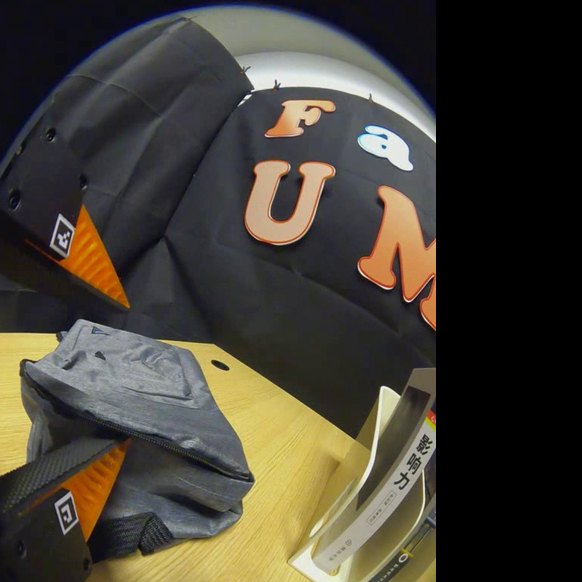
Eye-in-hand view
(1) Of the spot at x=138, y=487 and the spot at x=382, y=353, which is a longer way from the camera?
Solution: the spot at x=382, y=353
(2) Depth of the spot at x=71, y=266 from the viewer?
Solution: 8.6cm
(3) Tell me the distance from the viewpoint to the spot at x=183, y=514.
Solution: 13.9cm
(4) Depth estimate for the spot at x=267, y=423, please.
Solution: 41.7cm
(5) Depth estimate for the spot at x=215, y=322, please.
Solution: 86.9cm
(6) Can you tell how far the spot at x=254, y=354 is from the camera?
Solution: 74.8cm
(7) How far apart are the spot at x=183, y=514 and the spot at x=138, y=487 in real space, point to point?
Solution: 5.2cm
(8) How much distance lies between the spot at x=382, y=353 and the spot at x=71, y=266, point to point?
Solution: 70.0cm
